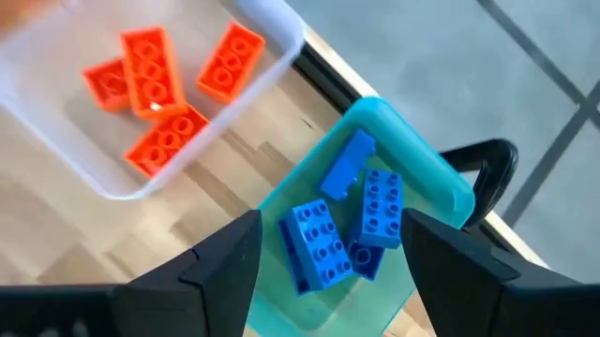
Putting the red-orange block at pixel (223, 76) and the blue block at pixel (349, 164) in a lunchbox without changing their sideways order in the image, on which side does the red-orange block at pixel (223, 76) end up: right or left?
Answer:
left
Once the picture is given a quarter turn to the right, is the blue block at pixel (349, 164) positioned lower or higher than the red-orange block at pixel (223, 76)?
Answer:
lower
